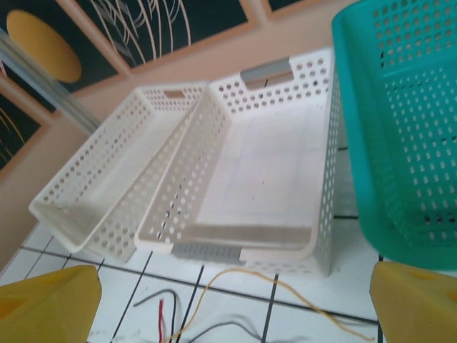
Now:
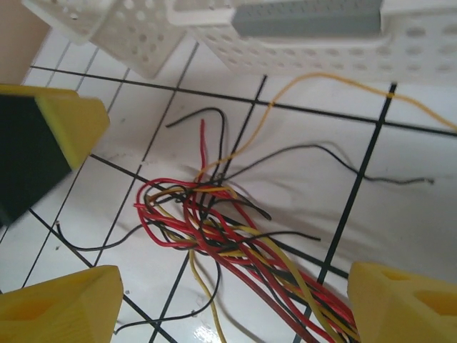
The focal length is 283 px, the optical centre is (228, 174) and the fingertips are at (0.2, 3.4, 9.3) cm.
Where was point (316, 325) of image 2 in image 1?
out of view
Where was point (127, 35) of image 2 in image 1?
[107, 239]
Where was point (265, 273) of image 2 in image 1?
out of view
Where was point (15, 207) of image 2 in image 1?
out of view
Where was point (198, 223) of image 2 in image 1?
out of view
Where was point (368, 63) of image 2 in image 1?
[255, 267]
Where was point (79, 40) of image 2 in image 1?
[73, 249]
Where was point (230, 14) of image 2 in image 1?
[169, 248]
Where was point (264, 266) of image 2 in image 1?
out of view
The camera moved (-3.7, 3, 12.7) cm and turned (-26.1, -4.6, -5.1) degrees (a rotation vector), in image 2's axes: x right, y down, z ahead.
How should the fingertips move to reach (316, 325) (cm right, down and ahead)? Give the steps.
Same point in image 1: out of view, so can't triangulate
Estimated depth: about 16.8 cm
Right of the camera = (x - centre x) * depth / focal length = (316 - 228) * 16.8 / 283 = 5.2 cm
Down from the camera = (y - centre y) * depth / focal length = (325 - 174) * 16.8 / 283 = 9.0 cm
From the fingertips = (right, down, depth) - fingertips = (5.2, 9.0, 16.8) - (0.2, 3.4, 9.3) = (5.0, 5.6, 7.5) cm
Between the fingers? no
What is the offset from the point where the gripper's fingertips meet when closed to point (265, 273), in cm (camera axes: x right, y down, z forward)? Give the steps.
Same point in image 1: out of view, so can't triangulate
Estimated depth: about 17.7 cm
Right of the camera = (x - centre x) * depth / focal length = (265 - 228) * 17.7 / 283 = 2.3 cm
Down from the camera = (y - centre y) * depth / focal length = (273 - 174) * 17.7 / 283 = 6.2 cm
From the fingertips = (right, down, depth) - fingertips = (2.3, 6.2, 17.7) - (0.2, 3.4, 9.3) = (2.1, 2.8, 8.4) cm
Between the fingers? no
